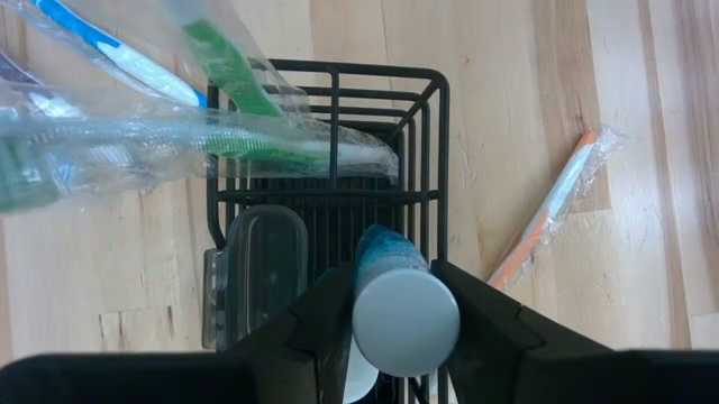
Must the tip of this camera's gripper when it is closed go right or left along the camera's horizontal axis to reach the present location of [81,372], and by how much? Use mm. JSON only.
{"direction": "left", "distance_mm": 37}

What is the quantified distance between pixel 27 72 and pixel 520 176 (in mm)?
284

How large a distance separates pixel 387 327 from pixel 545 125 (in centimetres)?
20.1

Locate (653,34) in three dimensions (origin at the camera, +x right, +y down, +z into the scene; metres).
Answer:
(0.189, -0.111, 0.233)

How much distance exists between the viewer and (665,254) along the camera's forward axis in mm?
229

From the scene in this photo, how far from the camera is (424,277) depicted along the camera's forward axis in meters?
0.073

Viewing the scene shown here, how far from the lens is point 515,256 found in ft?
0.710

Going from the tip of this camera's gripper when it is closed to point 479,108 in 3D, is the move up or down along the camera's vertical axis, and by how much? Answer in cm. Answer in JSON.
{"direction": "up", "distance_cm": 7.8}

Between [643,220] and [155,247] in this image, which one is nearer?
[155,247]

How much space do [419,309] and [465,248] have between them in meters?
0.153

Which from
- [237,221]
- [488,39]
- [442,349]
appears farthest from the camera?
[488,39]

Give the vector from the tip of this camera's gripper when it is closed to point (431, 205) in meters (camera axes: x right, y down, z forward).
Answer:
(0.031, -0.019, 0.106)

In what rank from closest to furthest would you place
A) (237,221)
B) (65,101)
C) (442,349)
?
1. (442,349)
2. (237,221)
3. (65,101)

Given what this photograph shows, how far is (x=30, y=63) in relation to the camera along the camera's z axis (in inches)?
7.68

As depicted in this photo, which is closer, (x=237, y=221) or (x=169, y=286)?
(x=237, y=221)

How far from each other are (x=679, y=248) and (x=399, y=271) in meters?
0.252

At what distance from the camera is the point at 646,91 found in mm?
232

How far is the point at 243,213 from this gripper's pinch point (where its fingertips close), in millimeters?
50

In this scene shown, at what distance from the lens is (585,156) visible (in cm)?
21.9

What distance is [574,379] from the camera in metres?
0.046

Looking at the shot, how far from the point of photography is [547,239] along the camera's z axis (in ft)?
0.725

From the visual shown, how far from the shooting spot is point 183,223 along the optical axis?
0.202 m

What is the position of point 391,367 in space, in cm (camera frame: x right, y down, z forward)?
(0.6, 3.2, 7.3)

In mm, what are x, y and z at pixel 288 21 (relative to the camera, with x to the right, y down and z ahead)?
(-43, -107, 211)

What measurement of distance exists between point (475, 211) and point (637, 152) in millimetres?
115

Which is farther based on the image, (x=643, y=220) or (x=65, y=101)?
(x=643, y=220)

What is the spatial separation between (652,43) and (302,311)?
0.286m
